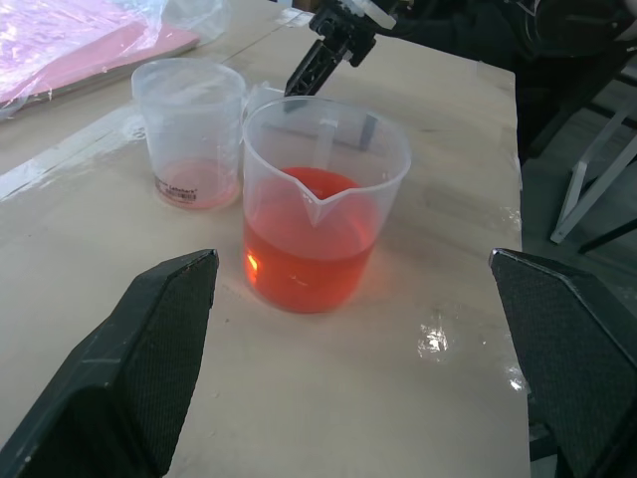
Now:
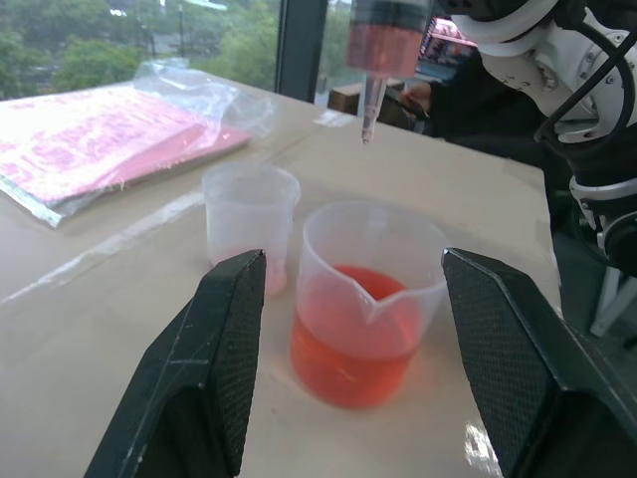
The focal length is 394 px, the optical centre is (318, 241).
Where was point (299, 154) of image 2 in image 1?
[254, 57]
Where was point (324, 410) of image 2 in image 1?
[280, 316]
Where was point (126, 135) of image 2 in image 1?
[51, 36]
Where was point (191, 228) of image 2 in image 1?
[135, 139]
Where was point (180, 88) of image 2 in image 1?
out of view
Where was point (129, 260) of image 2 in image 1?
[66, 175]
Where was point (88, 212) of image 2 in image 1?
[13, 125]
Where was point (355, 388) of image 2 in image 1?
[310, 293]
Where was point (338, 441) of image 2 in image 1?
[293, 344]
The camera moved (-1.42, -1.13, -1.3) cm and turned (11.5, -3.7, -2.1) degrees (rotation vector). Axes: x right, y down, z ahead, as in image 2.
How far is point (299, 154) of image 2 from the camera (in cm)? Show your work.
Same point in image 1: (254, 57)
Lens distortion: small
Corrected for the turn = (254, 57) rotated by (-11.5, 3.7, 2.1) degrees = (288, 146)
Disparity in x = 288 − 299 = -11 px
Pixels from centre = 288 − 318 = -30 px
Depth = (focal length × move right − pixels from centre × move ahead) ÷ disparity = (394 × (-1.42) − (-30) × (-1.3)) ÷ (-11) = (-559.48 − 39) ÷ (-11) = -598.48 ÷ (-11) = 54.4 cm
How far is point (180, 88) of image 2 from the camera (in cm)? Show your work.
Same point in image 1: out of view, so can't triangulate
Depth by eye ≈ 60.8 cm
